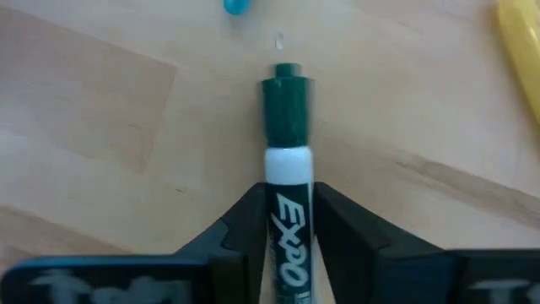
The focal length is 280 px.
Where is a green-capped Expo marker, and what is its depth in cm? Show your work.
Location: (285, 89)
Opposite edges: (267, 184), (312, 183)
Size in the image = sqrt((312 - 267)^2 + (184 - 183)^2) = 45 px
Actual size ≈ 1.6 cm
Depth = focal length * actual size / size in the image = 280 * 1.6 / 45 = 10.0 cm
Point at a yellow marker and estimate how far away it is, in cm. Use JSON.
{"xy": [526, 29], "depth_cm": 10.7}
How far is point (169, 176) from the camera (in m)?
0.110
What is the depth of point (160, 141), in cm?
10.8
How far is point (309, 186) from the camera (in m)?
0.096
